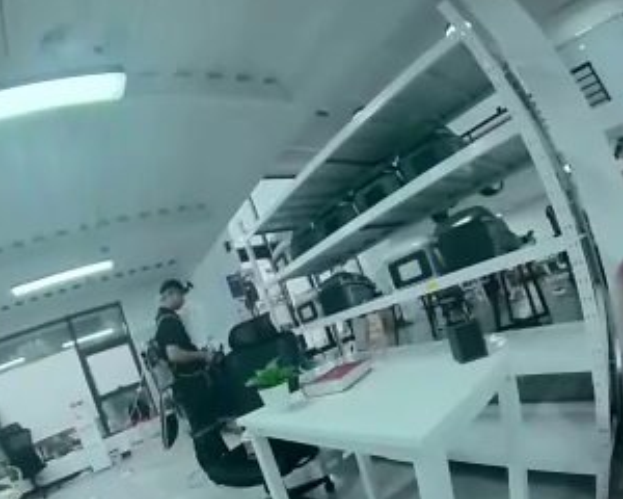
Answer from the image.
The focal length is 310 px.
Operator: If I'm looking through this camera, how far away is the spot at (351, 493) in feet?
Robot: Roughly 5.0 feet from the viewpoint.
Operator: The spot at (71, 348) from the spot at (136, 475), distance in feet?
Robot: Estimated: 8.5 feet.
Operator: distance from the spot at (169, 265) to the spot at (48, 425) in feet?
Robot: Straight line: 11.9 feet.
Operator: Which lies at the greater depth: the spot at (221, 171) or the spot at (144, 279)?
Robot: The spot at (144, 279) is deeper.
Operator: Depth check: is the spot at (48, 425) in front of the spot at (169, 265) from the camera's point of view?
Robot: Yes.
